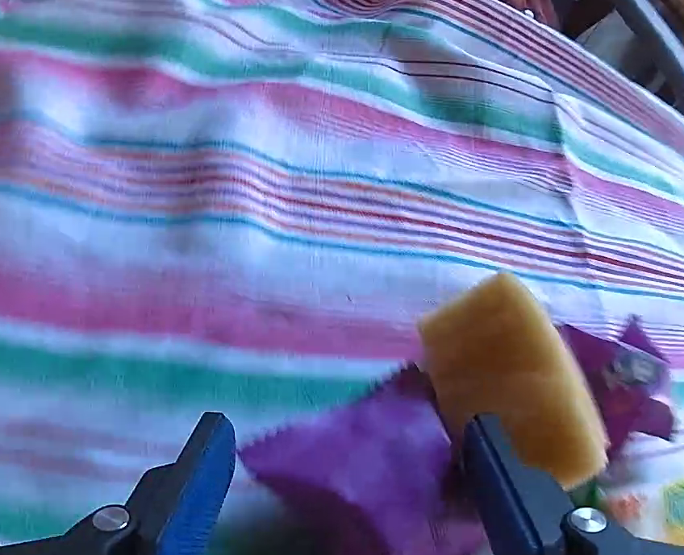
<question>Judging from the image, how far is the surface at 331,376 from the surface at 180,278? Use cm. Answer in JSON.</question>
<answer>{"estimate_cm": 5.4}</answer>
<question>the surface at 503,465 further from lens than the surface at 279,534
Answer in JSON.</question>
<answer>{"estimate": false}</answer>
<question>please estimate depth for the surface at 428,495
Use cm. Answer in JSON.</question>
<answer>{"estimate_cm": 10.9}</answer>
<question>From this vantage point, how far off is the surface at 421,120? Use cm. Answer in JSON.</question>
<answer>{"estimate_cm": 21.2}</answer>
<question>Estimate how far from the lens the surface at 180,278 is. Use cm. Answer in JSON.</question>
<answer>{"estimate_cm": 14.2}</answer>
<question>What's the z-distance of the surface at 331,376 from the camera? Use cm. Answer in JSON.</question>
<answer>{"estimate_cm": 14.6}</answer>
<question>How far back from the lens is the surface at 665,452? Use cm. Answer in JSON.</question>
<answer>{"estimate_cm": 17.6}</answer>
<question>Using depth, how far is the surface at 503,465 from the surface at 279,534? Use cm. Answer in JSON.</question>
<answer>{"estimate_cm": 6.6}</answer>
